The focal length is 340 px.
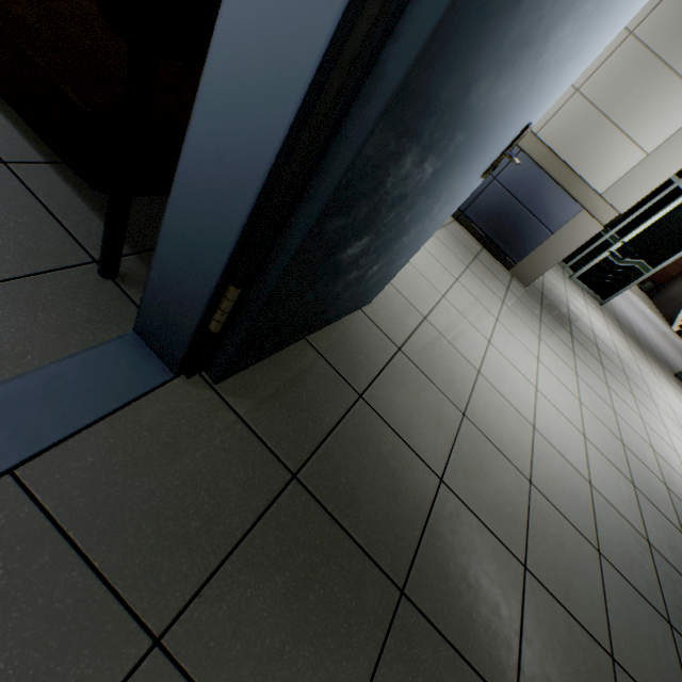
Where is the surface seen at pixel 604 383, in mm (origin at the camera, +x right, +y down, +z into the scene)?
(2888, 461, 3734)

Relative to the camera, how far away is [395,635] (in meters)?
1.00

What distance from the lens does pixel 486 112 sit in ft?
2.82

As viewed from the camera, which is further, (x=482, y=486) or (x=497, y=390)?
(x=497, y=390)

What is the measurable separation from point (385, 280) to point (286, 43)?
4.10 feet

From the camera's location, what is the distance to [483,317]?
2895mm

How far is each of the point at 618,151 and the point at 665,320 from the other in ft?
48.3

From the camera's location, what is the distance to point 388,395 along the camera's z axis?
5.30ft

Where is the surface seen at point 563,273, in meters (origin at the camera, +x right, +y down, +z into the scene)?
(4.28, -1.30, 6.57)

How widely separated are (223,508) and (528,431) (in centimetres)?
194

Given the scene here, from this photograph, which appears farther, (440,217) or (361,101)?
(440,217)

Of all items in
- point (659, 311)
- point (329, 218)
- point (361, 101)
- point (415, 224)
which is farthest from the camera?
point (659, 311)

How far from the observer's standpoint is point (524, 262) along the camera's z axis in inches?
164

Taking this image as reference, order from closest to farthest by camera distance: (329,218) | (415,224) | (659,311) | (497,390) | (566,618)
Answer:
(329,218), (415,224), (566,618), (497,390), (659,311)

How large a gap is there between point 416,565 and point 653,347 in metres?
9.01

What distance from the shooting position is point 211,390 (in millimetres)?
1136

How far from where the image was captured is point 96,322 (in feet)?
3.47

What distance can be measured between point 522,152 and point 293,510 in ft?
14.2

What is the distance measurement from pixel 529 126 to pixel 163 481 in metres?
1.65

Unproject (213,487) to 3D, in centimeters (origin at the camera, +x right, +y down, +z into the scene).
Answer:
(-36, 42, 97)

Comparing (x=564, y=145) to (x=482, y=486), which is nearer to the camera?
(x=482, y=486)

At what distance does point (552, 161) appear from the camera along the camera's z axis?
3.63 metres

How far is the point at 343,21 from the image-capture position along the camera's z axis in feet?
1.57
